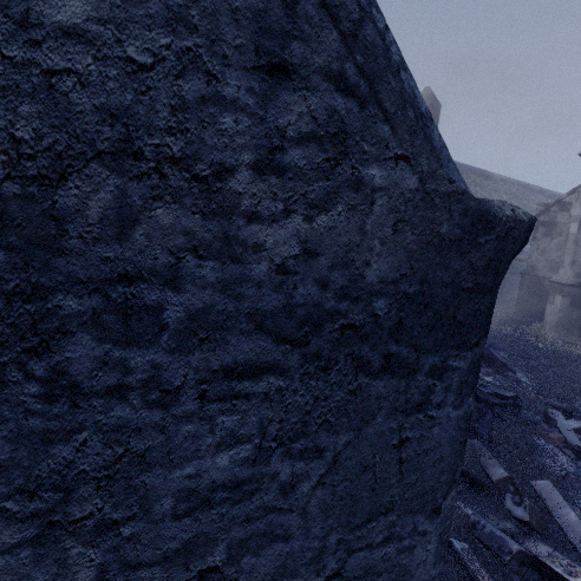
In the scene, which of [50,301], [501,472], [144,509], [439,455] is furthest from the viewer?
[501,472]

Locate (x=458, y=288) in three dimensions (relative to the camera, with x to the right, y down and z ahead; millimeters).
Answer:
(780, -17, 1828)

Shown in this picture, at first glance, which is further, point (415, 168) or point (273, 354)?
point (415, 168)

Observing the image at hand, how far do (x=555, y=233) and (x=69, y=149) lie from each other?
1958 centimetres

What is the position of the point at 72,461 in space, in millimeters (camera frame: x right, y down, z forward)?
(-687, 531, 1196)

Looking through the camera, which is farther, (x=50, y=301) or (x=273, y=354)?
(x=273, y=354)

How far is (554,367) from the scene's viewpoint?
11.0 meters

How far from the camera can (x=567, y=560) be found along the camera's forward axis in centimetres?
364

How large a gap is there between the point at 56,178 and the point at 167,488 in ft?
3.58

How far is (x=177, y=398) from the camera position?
1312 millimetres

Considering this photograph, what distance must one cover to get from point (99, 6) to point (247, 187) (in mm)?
644

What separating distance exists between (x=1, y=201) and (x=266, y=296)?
0.85m

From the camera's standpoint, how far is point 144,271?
3.79 feet

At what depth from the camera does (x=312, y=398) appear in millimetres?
1582

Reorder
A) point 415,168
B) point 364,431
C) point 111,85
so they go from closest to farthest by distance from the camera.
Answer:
point 111,85 < point 415,168 < point 364,431

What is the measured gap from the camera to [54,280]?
3.44 feet

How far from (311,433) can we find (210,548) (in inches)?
22.1

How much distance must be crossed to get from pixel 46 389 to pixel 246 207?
2.72 ft

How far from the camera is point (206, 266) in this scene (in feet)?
4.08

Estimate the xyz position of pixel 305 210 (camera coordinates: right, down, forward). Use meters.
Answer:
(0.05, -0.30, 1.37)

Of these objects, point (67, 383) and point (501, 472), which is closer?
point (67, 383)

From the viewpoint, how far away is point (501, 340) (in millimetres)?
12174

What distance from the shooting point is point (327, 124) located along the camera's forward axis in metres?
1.33
